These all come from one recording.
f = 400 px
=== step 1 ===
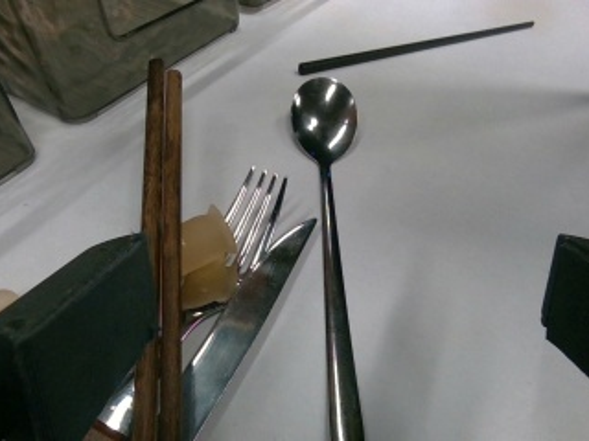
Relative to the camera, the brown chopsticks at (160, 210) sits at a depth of 14.3 cm.
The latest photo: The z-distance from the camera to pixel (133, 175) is 19.0 cm.
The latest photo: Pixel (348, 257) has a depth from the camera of 16.8 cm.
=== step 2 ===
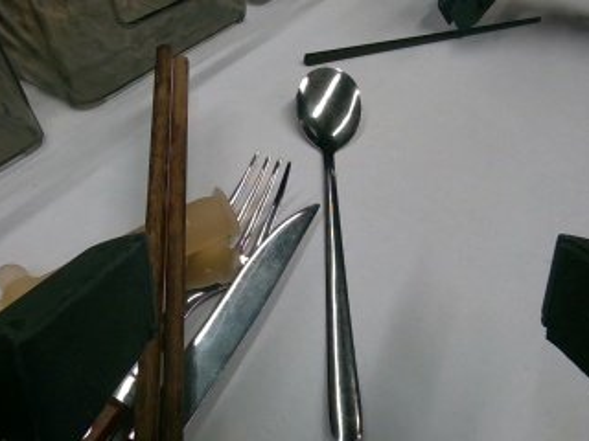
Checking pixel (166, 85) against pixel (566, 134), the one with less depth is pixel (166, 85).
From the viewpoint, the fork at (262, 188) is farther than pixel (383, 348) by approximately 4.6 cm.
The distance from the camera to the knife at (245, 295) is 14.7 cm.
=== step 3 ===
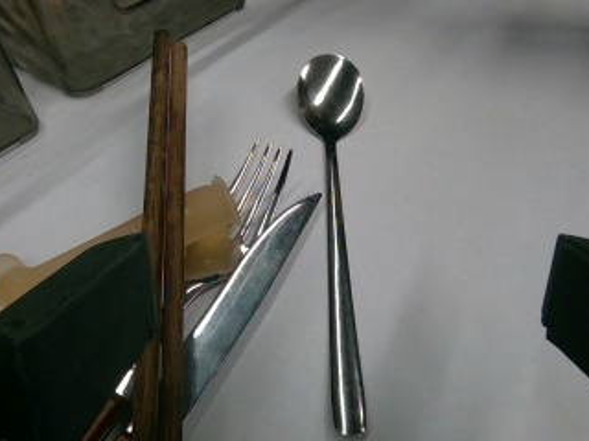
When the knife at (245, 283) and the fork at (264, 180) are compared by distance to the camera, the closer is the knife.
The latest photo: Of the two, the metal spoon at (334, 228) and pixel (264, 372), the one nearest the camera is pixel (264, 372).
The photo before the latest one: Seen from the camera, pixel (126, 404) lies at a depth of 10.9 cm.
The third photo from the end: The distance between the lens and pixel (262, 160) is 20.3 cm.
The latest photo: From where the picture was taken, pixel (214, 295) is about 14.1 cm away.
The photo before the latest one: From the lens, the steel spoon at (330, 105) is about 21.0 cm away.
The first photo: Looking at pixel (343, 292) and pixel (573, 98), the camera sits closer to pixel (343, 292).
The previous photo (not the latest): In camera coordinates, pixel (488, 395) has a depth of 13.3 cm.
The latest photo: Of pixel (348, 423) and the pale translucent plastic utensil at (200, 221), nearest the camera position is pixel (348, 423).
